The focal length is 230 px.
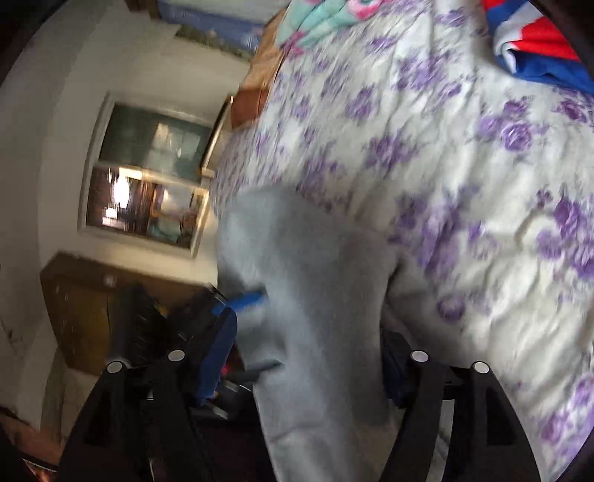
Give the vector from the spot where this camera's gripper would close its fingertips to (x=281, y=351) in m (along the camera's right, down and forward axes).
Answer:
(-0.017, 0.055, 0.069)

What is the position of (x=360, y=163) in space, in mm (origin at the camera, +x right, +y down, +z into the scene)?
(56, -81, 192)

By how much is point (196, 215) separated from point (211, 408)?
2.020m

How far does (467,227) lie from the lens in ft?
0.341

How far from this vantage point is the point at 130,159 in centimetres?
138.5

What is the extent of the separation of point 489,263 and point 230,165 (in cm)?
79.2

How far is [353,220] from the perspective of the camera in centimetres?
18.9

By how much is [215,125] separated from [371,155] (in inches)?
65.27

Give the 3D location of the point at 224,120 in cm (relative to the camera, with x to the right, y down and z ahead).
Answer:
(-53.7, -95.3, 139.3)

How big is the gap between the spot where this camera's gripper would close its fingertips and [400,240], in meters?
0.084

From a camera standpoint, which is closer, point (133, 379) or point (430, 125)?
point (133, 379)

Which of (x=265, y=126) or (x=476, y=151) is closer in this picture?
(x=476, y=151)

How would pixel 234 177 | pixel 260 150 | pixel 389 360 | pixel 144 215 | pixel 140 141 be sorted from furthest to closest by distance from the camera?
pixel 144 215
pixel 140 141
pixel 234 177
pixel 260 150
pixel 389 360

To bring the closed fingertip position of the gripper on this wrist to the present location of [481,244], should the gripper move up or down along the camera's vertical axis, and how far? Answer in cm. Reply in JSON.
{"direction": "up", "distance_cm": 4.1}

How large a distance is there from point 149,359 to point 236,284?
137 mm

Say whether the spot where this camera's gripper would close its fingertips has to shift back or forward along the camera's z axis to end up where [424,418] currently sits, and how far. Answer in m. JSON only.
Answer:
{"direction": "back", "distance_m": 0.084}

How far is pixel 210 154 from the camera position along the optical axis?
4.915 feet

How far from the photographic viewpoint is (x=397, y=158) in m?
0.159

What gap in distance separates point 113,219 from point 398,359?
7.748 ft

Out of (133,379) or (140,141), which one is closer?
(133,379)

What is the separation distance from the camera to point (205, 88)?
124.7cm

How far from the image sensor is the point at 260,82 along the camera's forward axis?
544 millimetres

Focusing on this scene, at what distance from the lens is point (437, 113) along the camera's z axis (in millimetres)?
126

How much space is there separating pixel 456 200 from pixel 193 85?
1821mm

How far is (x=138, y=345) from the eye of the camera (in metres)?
0.154

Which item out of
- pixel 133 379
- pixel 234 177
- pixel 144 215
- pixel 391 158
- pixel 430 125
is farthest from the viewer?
pixel 144 215

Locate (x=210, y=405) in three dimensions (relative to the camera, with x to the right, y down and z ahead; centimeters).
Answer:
(-8.1, 14.1, 16.4)
